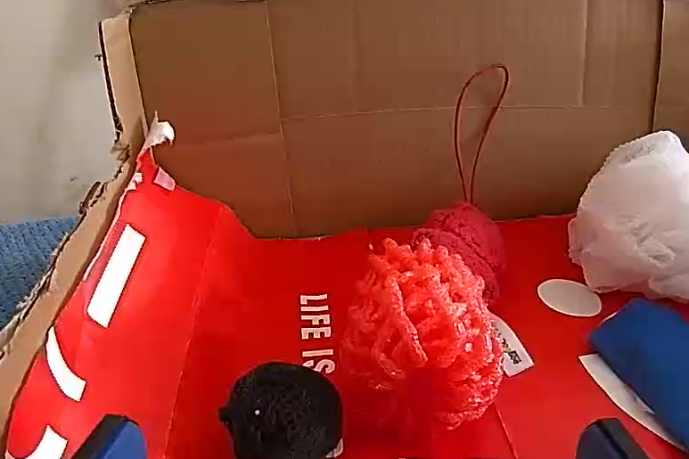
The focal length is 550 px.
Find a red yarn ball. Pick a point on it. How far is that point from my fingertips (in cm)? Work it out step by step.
Where the fingertips would meet: pixel (356, 412), depth ≈ 13.1 cm
Red yarn ball: pixel (419, 348), depth ≈ 14.6 cm
Ahead = object depth − fingertip depth = 14.6 − 13.1 = 1.5 cm
Right of the fingertips ≈ 1.7 cm
Down from the fingertips ≈ -1.3 cm
Straight-line distance = √(ahead² + right² + down²) = √(1.5² + 1.7² + (-1.3)²) = 2.6 cm
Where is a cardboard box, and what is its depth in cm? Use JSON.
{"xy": [306, 100], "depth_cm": 26.2}
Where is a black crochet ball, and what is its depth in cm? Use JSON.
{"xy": [281, 413], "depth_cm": 15.2}
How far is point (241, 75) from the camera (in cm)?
25.2
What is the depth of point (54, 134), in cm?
119.9
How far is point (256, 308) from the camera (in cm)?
24.4
